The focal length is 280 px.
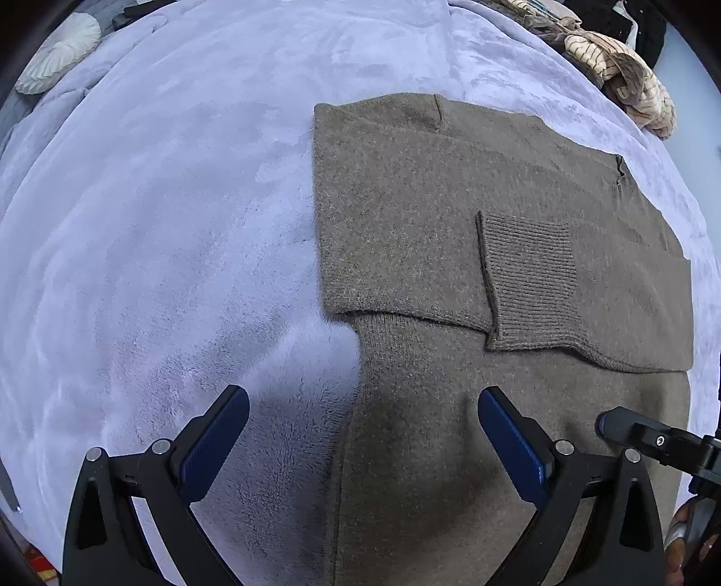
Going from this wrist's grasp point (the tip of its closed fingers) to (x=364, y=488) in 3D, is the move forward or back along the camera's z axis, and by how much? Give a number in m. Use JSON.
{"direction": "back", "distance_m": 0.020}

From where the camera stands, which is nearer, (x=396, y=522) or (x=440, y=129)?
(x=396, y=522)

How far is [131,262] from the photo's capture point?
0.123 meters

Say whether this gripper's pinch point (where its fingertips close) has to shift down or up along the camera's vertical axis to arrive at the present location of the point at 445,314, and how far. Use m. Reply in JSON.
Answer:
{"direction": "up", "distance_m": 0.031}

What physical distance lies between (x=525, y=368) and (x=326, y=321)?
11.1 centimetres

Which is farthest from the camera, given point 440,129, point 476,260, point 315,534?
point 440,129

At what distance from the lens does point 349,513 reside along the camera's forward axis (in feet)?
0.349

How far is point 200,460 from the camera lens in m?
0.063

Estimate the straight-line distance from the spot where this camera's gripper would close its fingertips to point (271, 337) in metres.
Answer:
0.049

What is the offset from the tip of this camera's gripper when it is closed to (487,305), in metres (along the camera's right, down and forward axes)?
(0.066, -0.036, 0.006)

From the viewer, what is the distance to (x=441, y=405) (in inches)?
4.86

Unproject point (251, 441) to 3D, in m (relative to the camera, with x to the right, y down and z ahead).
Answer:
(-0.052, 0.063, 0.113)

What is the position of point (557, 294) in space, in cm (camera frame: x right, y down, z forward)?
(12.3, -0.8, 14.5)

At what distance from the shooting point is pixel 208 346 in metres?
0.125

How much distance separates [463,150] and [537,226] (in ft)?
0.243

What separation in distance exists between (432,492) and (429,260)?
11.8 centimetres

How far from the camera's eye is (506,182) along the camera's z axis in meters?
0.162

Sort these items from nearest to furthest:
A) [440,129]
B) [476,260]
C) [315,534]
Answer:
[315,534] < [476,260] < [440,129]

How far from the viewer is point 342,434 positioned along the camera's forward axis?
120 millimetres

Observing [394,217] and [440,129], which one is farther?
[440,129]

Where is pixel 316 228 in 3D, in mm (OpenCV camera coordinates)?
(-25, -43, 146)

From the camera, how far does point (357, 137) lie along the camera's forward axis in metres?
0.160

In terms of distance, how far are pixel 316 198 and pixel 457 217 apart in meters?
0.081

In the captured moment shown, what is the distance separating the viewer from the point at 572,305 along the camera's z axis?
0.475ft

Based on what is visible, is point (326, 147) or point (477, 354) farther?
point (326, 147)

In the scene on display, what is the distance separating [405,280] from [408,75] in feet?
0.702

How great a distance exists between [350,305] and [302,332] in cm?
2.8
